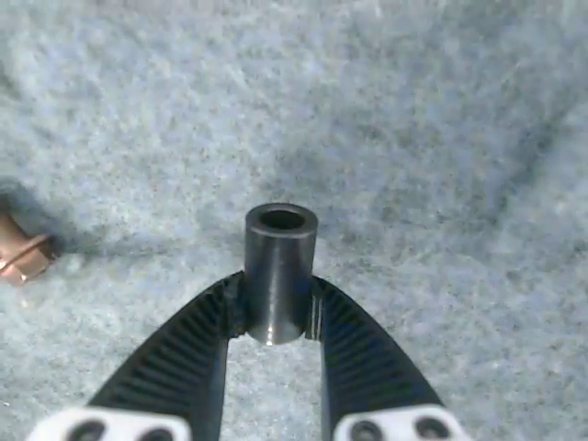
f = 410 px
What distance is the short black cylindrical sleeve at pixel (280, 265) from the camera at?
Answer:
The depth is 0.107 meters.
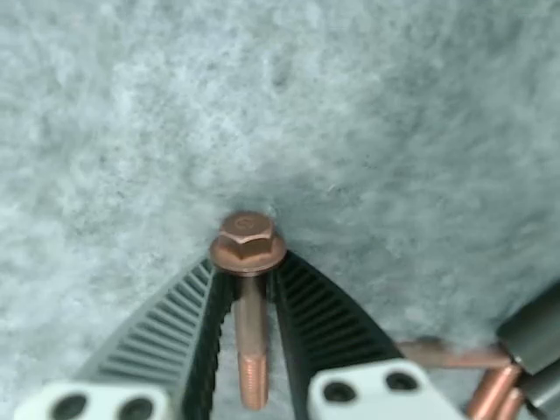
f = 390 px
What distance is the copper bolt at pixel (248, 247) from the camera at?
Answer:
The depth is 0.107 meters.
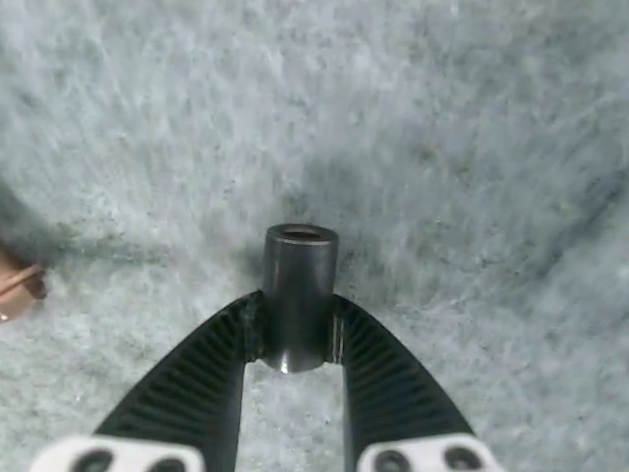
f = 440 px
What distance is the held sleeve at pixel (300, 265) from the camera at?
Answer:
The depth is 0.107 meters.
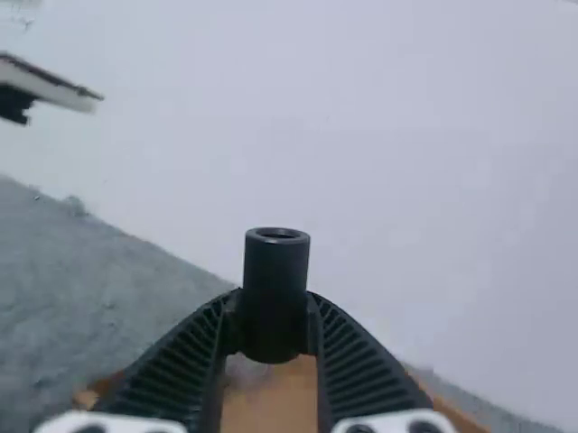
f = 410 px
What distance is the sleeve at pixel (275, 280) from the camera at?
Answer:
The depth is 0.113 meters.
